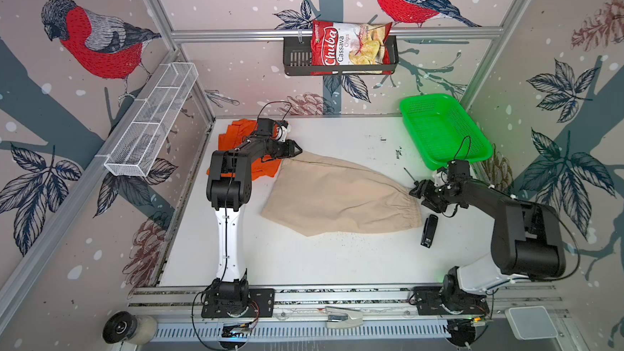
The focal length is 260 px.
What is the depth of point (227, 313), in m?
0.728
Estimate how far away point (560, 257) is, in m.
0.448
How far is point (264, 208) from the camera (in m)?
0.929
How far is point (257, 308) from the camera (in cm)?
73.4
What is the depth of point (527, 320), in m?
0.701
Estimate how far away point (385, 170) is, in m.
1.046
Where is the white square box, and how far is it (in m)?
(528, 322), 0.699 m
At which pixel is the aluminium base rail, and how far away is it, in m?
(293, 306), 0.751 m
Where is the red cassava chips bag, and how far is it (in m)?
(332, 43), 0.889 m
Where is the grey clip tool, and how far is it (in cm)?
(339, 317), 70.9 cm
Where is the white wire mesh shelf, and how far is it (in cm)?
(175, 82), 92.0 cm
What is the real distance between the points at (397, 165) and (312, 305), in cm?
58.8
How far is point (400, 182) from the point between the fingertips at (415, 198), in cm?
7.9
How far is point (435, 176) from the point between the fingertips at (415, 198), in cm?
10.5
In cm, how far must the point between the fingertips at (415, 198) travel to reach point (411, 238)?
14.9
